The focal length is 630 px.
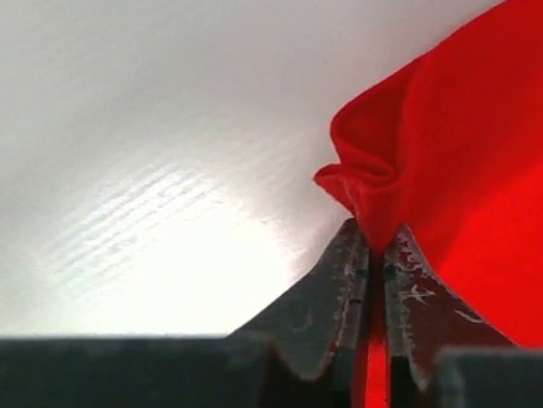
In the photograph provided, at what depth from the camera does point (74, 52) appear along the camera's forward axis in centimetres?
16.3

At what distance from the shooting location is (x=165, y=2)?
15.7cm

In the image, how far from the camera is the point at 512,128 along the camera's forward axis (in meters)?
0.153

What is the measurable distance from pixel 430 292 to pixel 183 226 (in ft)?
0.322

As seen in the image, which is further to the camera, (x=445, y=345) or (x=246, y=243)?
(x=246, y=243)

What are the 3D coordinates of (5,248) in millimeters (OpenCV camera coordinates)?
(-70, 11, 186)

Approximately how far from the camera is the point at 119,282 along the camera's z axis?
19.0cm

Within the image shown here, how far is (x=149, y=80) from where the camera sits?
0.165 metres

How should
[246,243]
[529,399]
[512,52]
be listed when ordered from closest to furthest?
[529,399] → [512,52] → [246,243]

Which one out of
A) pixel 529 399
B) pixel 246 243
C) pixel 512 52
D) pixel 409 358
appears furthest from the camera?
pixel 246 243

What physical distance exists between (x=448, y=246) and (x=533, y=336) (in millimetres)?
43

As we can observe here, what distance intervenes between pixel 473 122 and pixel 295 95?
0.153ft

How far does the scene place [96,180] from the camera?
0.580 feet

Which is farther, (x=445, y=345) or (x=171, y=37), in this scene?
(x=171, y=37)

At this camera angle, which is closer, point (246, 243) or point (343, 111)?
point (343, 111)

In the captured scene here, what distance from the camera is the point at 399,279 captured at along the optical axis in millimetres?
103

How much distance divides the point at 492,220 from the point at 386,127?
38 mm

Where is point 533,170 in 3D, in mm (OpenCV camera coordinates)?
(68, -9, 156)

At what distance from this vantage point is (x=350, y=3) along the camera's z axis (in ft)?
0.509

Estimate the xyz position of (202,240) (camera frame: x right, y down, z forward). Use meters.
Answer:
(-0.018, 0.010, 0.184)

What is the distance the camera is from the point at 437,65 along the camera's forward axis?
152 mm

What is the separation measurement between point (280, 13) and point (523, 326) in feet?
0.361

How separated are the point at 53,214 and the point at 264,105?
0.064m
